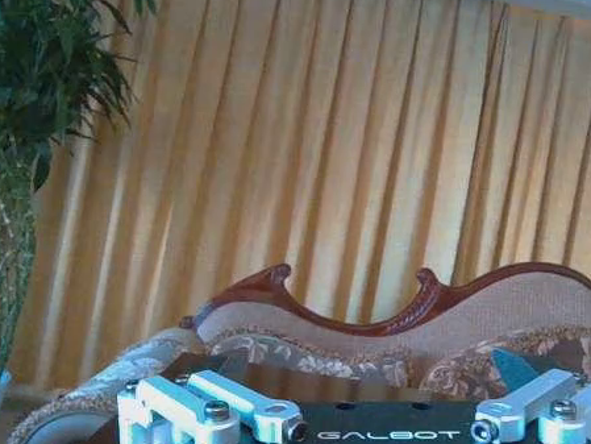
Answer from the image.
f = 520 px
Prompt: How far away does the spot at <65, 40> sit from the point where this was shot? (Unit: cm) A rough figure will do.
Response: about 171 cm

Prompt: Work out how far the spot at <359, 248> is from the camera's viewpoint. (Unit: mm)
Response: about 2549 mm

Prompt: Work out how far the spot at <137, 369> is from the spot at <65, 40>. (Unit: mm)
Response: about 1056 mm

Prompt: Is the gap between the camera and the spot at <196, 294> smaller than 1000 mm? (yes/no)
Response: no

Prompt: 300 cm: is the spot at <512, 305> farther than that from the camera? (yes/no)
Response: no

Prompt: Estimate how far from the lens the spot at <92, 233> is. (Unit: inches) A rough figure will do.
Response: about 101 in

